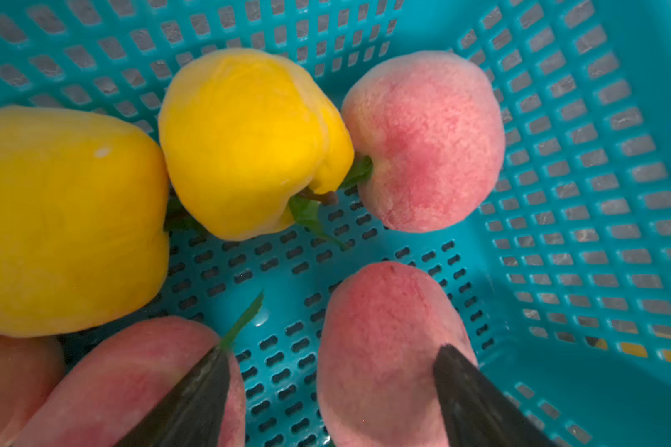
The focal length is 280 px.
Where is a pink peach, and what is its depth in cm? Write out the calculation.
Location: (419, 110)
Edge pixels: (366, 155), (502, 123)
Apparent size = √((502 − 366)² + (155 − 123)²) = 140 px
Real size ≈ 5.5 cm
Distance from the camera = focal length × real size ÷ apparent size = 280 × 5.5 ÷ 140 = 11.0 cm
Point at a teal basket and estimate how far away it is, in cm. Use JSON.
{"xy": [583, 273], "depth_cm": 13.5}
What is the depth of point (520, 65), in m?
0.129
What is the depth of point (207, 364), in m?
0.083
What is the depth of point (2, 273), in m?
0.077
